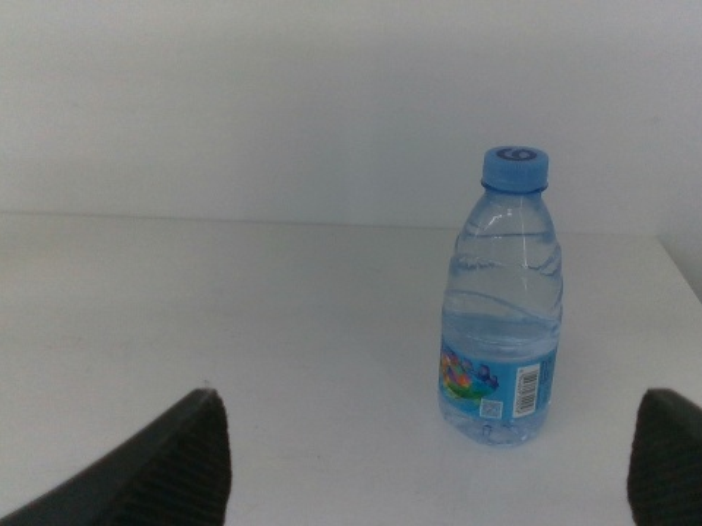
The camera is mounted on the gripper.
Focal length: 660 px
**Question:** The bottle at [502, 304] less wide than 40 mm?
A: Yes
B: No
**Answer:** B

